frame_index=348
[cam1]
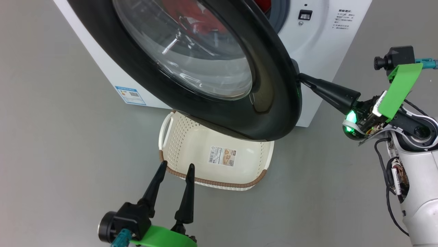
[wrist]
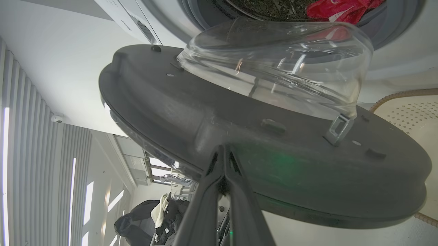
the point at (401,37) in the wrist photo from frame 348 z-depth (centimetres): 24
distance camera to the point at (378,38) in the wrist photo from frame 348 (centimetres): 26
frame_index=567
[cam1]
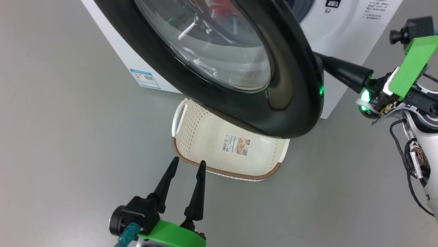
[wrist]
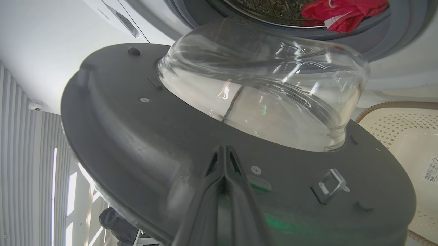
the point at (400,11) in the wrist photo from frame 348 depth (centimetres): 21
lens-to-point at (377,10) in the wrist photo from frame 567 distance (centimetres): 23
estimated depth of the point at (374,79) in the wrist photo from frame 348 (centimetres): 37
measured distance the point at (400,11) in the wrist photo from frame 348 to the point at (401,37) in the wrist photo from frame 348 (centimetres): 5
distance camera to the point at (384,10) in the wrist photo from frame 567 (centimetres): 23
